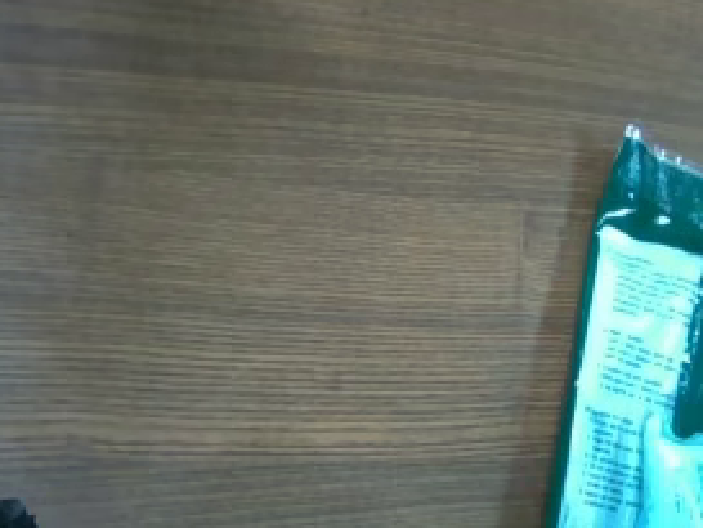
How far away does the spot at <258, 315> sit from the point where this was shot?
1. 609 mm
2. 160 mm
3. 82 mm
4. 312 mm

4. 312 mm

Between the spot at <189, 238> and the spot at <642, 166>, how far is it?
1. 191 mm
2. 93 mm
3. 45 mm

1. 191 mm

Camera distance of the spot at <52, 493>?
1. 287 mm
2. 903 mm
3. 510 mm

1. 287 mm

Roughly how far is the spot at <178, 37> from the spot at <60, 498> in the actual scene?
1. 247 mm
2. 164 mm

2. 164 mm

What is the depth value of the spot at <310, 168>?
1. 325 mm
2. 607 mm
3. 1135 mm
4. 174 mm

1. 325 mm

